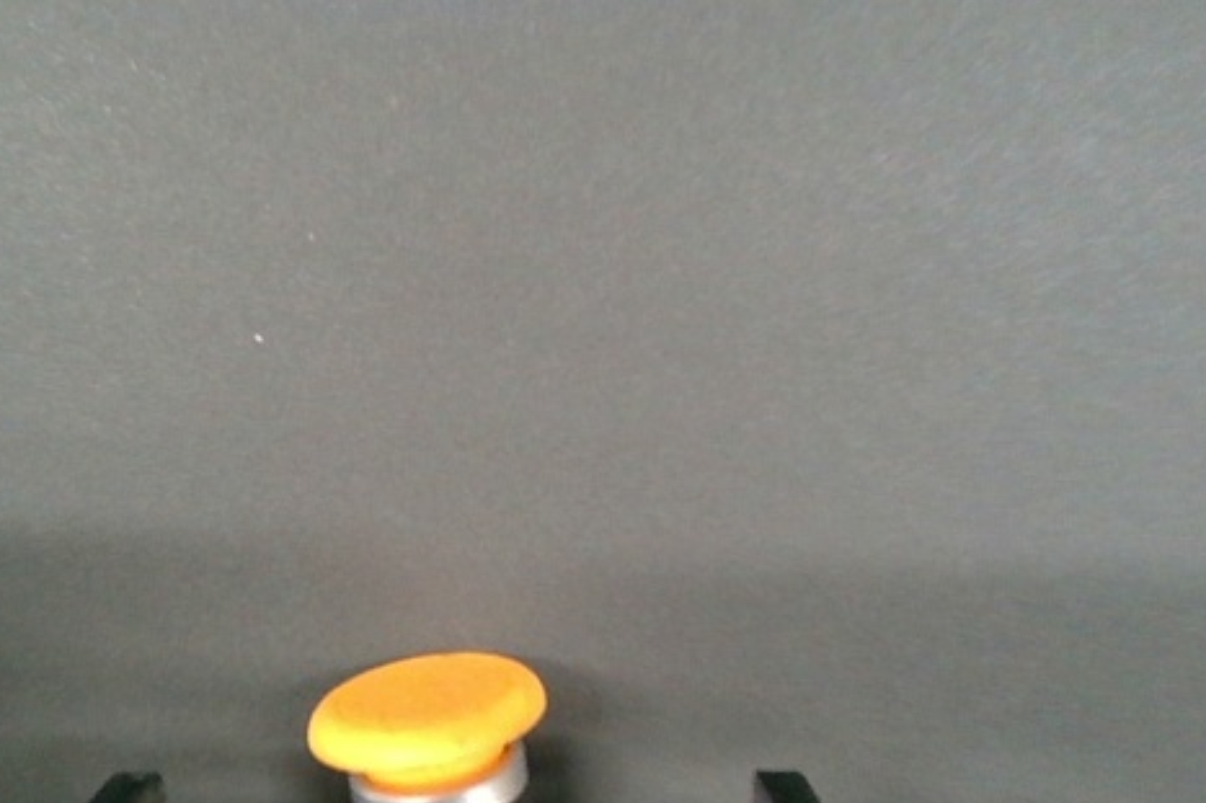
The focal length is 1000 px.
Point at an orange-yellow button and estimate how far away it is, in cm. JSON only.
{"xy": [432, 721], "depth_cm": 15.7}
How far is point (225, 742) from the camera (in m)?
0.185
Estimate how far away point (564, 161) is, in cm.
17.6
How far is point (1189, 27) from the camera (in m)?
0.174
